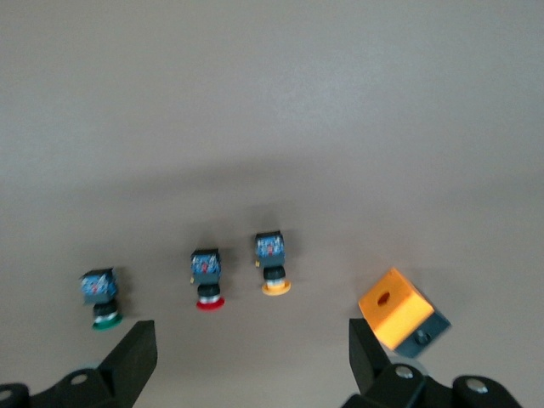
<question>Which is at a greater distance from the camera, the orange box seen at <399, 310> or the surface at <154, 375>? Tell me briefly.</question>
<answer>the surface at <154, 375></answer>
<question>Is the surface at <31, 134> more than 200 mm from where the picture was taken? True or false?</question>
<answer>True</answer>
<question>Tell me the distance from the camera to the surface at <111, 314>. Use millimetres. A rough figure will do. Tell me briefly.</question>
<answer>Looks like 446 mm.</answer>
<question>Out of the surface at <177, 70> and the surface at <113, 333>, which one is the farther away? Tell me briefly.</question>
<answer>Looks like the surface at <113, 333>.</answer>
<question>How much distance separates the camera from the surface at <64, 69> (millimetres)? A rough figure will do. Answer in a sentence.</question>
<answer>That's 396 mm.</answer>
<question>What's the 3D distance the yellow button seen at <272, 259> to the orange box seen at <399, 310> (millimetres)? A rough figure will do. Answer in a sentence.</question>
<answer>That's roughly 164 mm.</answer>
<question>Please report the distance between the lens and the yellow button seen at <272, 259>. Use millimetres. A rough figure will do. Tell me briefly.</question>
<answer>Approximately 422 mm.</answer>
